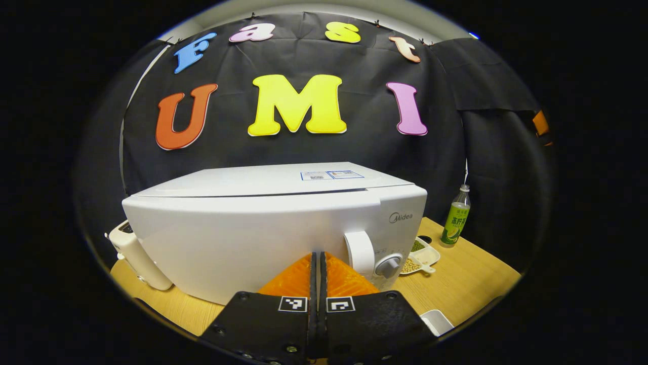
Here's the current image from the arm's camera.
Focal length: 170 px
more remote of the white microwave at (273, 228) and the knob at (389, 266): the knob
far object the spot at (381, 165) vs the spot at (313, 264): the spot at (381, 165)
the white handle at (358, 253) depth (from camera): 12cm
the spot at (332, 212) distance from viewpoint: 13cm
